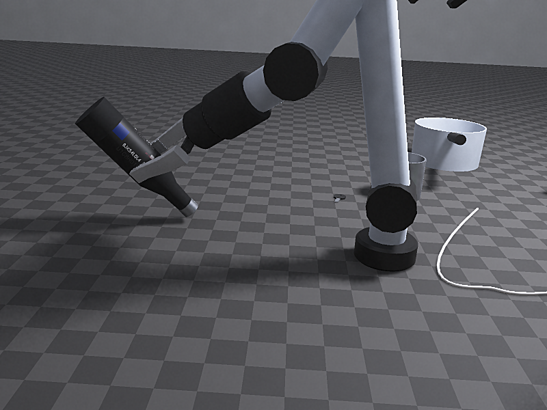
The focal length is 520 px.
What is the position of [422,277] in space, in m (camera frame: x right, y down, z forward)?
(0.214, 0.104, 0.749)

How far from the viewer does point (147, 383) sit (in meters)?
0.519

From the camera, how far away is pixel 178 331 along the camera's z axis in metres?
0.602

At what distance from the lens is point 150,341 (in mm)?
582

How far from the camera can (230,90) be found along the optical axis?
2.299ft

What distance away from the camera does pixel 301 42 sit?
657 millimetres

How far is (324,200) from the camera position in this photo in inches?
40.39

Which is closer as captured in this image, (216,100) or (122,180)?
(216,100)

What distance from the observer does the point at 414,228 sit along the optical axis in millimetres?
915

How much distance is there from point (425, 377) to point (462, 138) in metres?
0.643

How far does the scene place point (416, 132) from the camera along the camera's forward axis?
1.291 metres

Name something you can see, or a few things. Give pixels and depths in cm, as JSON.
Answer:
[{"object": "pot", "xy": [444, 147], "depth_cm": 123.7}, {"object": "bottle", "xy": [130, 151], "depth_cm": 80.4}]

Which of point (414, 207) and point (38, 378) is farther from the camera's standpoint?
point (414, 207)

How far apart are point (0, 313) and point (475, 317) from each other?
579 mm

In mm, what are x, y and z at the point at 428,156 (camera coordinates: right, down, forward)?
(375, -117, 1266)

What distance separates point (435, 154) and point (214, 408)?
3.068ft

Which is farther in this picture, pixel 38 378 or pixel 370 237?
pixel 370 237
